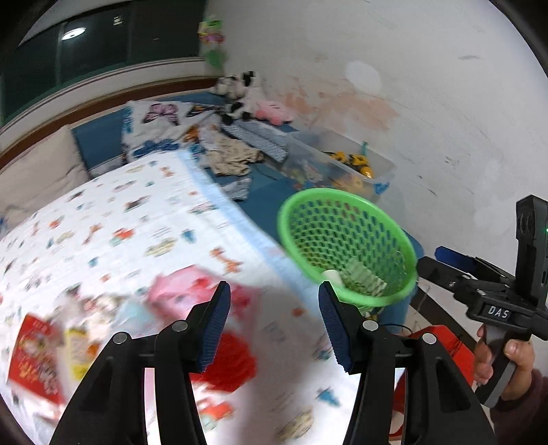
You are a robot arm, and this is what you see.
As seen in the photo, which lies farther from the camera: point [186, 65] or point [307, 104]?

point [186, 65]

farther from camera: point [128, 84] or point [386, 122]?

point [128, 84]

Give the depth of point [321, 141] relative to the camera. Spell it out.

one hundred two centimetres

